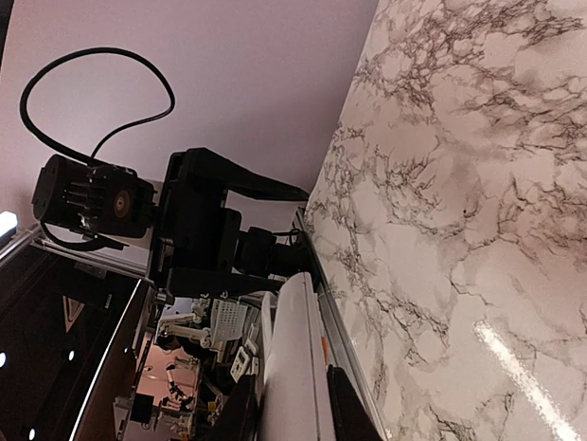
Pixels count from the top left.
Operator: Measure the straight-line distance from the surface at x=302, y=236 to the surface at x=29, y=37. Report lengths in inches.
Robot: 34.2 in
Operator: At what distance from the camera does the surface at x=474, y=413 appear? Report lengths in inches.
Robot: 7.0 in
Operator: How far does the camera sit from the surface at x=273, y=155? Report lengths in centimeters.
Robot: 76.5 cm
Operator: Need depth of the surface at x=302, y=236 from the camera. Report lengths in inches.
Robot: 27.8 in
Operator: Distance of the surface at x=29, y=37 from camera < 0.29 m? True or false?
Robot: false
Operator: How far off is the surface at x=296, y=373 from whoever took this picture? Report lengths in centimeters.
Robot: 8.3 cm
